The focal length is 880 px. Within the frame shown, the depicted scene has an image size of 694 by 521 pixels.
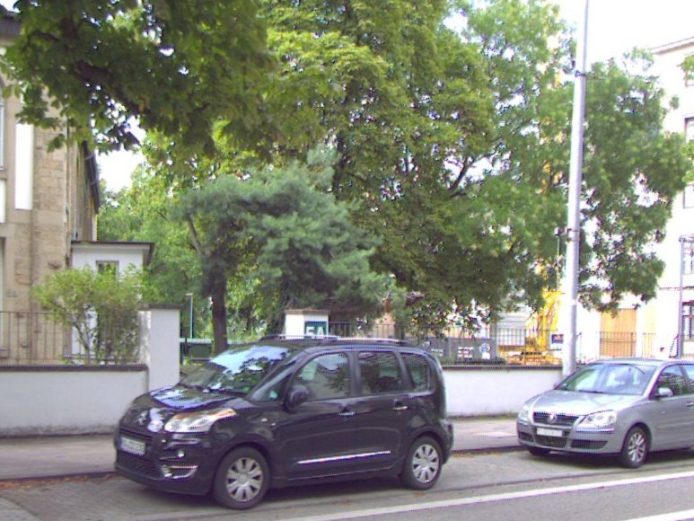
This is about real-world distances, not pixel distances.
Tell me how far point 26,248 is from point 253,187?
6.06 meters

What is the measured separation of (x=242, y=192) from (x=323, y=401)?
13.5 metres

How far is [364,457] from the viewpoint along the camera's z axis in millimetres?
9614

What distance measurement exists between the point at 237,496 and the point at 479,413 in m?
9.59

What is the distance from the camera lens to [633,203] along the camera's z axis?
31.6 metres

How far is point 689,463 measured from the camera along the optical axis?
12.2m

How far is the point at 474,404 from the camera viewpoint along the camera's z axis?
1846 centimetres

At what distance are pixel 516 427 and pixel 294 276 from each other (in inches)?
354

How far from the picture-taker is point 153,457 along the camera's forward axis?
842 centimetres

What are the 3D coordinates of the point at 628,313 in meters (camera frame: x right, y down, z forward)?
(22.30, 4.39, 77.74)

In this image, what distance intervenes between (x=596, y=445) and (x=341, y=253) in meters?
9.34

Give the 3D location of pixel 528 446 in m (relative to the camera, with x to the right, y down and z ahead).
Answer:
(2.62, 2.68, 13.70)

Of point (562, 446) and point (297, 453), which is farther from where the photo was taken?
point (562, 446)

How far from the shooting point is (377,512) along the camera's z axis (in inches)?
316

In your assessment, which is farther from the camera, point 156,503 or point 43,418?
point 43,418

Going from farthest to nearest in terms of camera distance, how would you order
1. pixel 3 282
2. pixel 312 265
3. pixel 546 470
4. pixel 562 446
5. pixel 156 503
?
pixel 312 265, pixel 3 282, pixel 562 446, pixel 546 470, pixel 156 503

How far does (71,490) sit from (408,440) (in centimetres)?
387

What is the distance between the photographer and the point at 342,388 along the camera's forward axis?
944 centimetres

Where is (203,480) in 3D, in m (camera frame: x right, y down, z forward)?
(-1.39, 2.05, 8.39)

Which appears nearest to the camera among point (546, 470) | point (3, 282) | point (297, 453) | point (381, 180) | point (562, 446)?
point (297, 453)

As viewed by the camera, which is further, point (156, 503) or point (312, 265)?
point (312, 265)

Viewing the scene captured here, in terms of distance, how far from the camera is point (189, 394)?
8.59 metres

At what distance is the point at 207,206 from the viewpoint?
72.4ft
